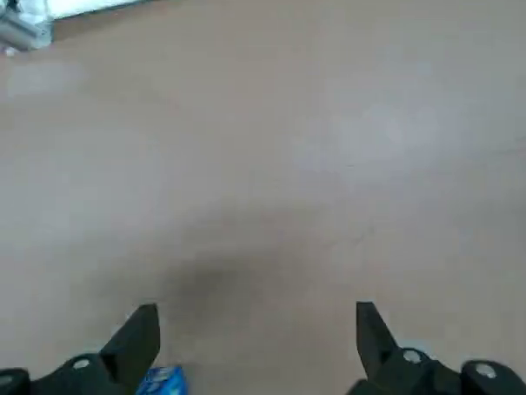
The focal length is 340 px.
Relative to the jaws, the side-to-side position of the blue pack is 6.5 in to the left.
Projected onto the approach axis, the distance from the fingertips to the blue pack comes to 12.1 in.
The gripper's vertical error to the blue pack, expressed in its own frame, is 10.5 in down.
